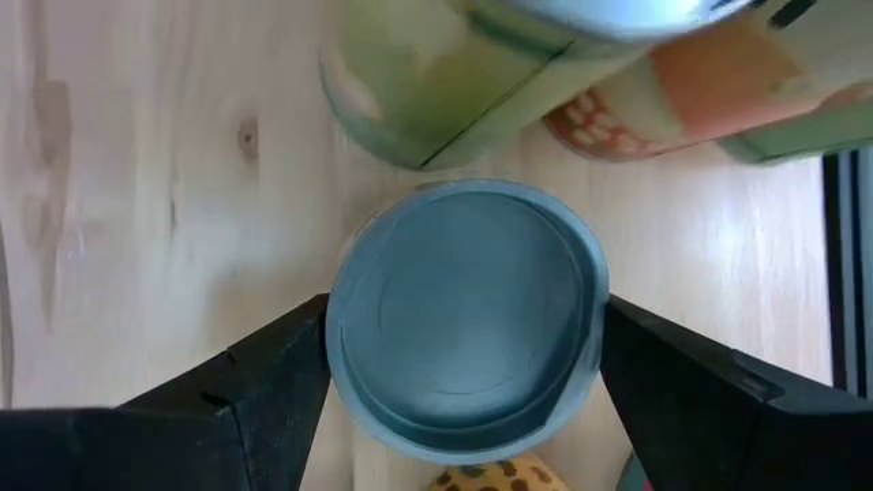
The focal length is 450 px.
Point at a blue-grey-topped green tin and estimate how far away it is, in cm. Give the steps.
Location: (471, 292)
Endpoints: (446, 462), (484, 181)
Size in the image = sqrt((484 - 446)^2 + (462 - 181)^2) = 284 px
True size ≈ 6.6 cm
Depth = focal length * true size / size in the image = 450 * 6.6 / 284 = 10.5 cm
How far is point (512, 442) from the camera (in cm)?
10.5
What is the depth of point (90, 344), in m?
0.166
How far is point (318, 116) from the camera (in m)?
0.186
